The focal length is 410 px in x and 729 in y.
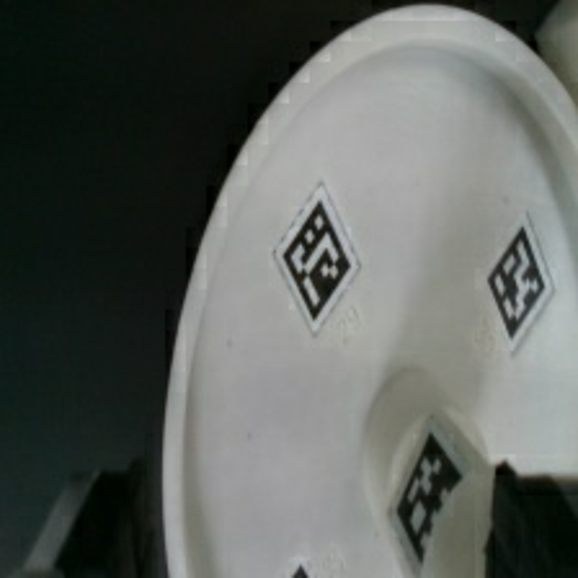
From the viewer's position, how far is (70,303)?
6.11 inches

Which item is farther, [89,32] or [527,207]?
[527,207]

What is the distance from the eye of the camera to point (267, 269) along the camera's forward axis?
162 mm

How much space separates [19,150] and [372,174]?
0.432 ft

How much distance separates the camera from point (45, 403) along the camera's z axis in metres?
0.16

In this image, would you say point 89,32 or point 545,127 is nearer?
point 89,32

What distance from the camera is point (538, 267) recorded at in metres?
0.18

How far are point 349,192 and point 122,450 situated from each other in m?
0.11

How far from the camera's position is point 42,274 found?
0.500 feet

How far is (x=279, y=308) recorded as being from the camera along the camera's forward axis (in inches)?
6.48

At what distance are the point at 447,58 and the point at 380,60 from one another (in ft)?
0.09

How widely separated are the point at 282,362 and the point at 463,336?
0.08 m

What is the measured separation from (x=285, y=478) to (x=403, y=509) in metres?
0.05

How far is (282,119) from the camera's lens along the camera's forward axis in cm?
14.4

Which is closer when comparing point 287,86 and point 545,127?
point 287,86

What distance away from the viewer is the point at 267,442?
170 millimetres

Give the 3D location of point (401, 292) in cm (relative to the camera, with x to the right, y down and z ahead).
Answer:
(4.6, 0.2, 17.2)

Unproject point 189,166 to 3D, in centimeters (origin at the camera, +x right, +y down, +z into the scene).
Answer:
(-4.0, -2.5, 15.6)

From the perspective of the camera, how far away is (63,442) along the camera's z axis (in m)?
0.16

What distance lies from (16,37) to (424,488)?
0.17 m

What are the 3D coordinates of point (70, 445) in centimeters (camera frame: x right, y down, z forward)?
(-8.7, 3.6, 16.1)
